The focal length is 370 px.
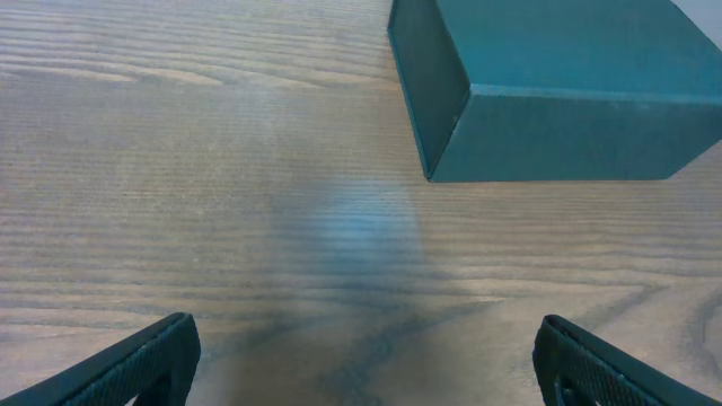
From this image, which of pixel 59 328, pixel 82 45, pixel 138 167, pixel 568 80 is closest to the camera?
pixel 59 328

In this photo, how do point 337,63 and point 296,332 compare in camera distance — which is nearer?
point 296,332

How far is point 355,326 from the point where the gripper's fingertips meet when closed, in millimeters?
104

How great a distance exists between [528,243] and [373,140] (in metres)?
0.127

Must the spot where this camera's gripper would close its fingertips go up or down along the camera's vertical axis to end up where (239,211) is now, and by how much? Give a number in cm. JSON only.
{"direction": "up", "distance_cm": 3.0}

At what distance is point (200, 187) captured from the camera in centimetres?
22.8

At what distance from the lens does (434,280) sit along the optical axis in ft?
0.708

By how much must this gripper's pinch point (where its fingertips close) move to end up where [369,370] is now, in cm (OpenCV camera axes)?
(0.4, 5.0, 8.9)

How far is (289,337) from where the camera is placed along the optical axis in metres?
0.187

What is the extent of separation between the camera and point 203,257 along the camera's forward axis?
0.669 feet

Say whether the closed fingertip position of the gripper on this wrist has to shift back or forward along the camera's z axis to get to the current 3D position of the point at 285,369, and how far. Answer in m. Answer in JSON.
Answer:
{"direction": "forward", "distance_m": 0.084}

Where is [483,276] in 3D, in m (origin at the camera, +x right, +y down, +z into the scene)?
(0.073, 0.044, 0.221)

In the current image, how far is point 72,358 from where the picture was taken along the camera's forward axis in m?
0.169

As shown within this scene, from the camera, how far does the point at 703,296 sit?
23.6cm

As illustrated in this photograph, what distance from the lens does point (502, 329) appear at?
8.06 inches

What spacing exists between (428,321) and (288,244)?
9.1 cm

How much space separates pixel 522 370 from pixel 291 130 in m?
0.210

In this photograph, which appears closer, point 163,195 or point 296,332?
point 296,332

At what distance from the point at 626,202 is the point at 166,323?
1.009 feet

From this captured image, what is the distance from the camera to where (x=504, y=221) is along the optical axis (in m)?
0.246

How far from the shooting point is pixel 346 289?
205mm

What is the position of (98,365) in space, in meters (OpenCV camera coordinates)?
(-0.048, 0.029, 0.065)

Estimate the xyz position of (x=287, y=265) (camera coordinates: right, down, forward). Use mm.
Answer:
(-43, 34, 208)

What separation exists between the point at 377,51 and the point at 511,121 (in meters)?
0.167

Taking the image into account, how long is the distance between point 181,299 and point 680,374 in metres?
0.279

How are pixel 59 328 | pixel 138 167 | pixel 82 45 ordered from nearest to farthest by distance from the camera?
pixel 59 328
pixel 138 167
pixel 82 45

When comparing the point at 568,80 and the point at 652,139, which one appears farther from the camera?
the point at 652,139
